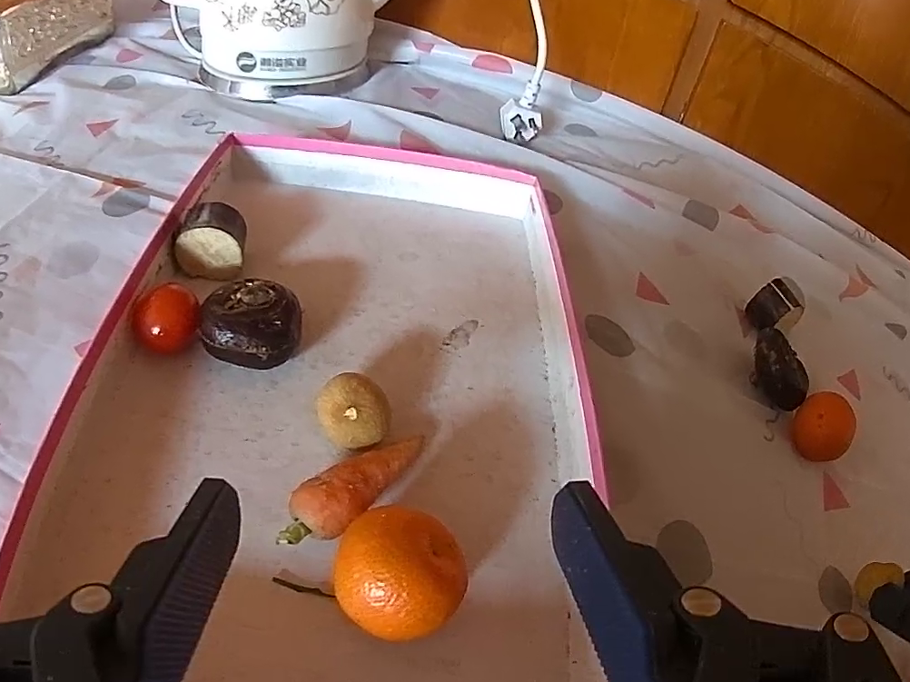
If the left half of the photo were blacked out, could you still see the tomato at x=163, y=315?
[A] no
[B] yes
A
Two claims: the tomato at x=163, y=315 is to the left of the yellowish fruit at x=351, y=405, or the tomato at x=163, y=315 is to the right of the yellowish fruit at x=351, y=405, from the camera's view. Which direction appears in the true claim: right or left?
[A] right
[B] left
B
